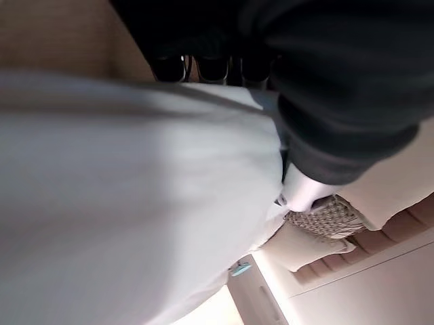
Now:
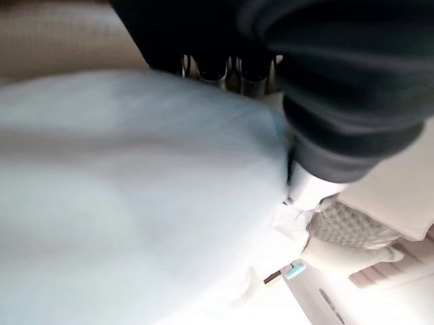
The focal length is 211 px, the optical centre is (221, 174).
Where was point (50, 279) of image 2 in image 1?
[196, 173]
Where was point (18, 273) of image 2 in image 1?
[179, 162]
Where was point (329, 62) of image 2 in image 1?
on the gripper
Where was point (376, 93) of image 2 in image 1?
on the gripper
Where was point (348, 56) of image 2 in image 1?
on the gripper
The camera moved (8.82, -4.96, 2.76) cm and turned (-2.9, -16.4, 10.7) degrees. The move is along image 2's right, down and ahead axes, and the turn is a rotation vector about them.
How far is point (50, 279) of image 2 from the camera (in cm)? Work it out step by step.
In image 1: (196, 173)
Lens distortion: small
Corrected for the turn = (196, 173) rotated by (2.9, 16.4, -10.7) degrees = (256, 161)
Disparity in x = 256 - 50 = 206 px
Pixels from centre = 256 - 221 = 35 px
Depth = (focal length * move right - pixels from centre * move ahead) / disparity = (211 * 8.82 - 35 * 2.76) / 206 = (1861.02 - 96.6) / 206 = 1764.42 / 206 = 8.6 cm
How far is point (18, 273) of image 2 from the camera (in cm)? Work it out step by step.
In image 1: (179, 162)
Lens distortion: small
Corrected for the turn = (179, 162) rotated by (2.9, 16.4, -10.7) degrees = (237, 154)
Disparity in x = 237 - 18 = 219 px
Pixels from centre = 237 - 221 = 16 px
Depth = (focal length * move right - pixels from centre * move ahead) / disparity = (211 * 8.82 - 16 * 2.76) / 219 = (1861.02 - 44.16) / 219 = 1816.86 / 219 = 8.3 cm
